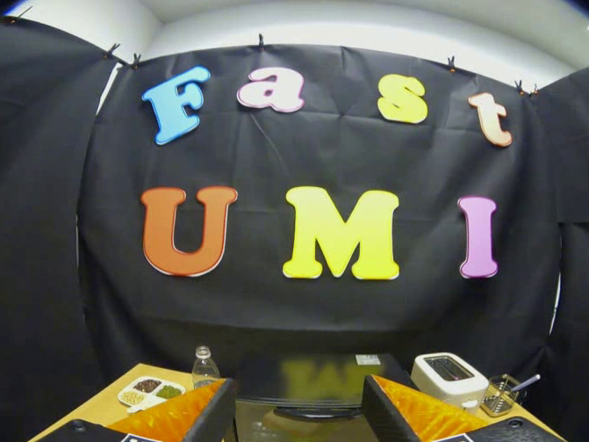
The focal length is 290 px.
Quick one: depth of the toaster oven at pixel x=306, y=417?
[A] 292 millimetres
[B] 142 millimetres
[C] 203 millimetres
A
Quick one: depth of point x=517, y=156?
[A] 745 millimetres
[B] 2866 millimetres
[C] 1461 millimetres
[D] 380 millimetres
A
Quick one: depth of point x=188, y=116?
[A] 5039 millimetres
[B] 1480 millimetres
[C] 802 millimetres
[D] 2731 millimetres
C
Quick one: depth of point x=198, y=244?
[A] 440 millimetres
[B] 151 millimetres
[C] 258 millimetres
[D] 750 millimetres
D
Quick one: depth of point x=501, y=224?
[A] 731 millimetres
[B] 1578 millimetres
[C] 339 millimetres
A
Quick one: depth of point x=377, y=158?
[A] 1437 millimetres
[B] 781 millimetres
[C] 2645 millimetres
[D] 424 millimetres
B
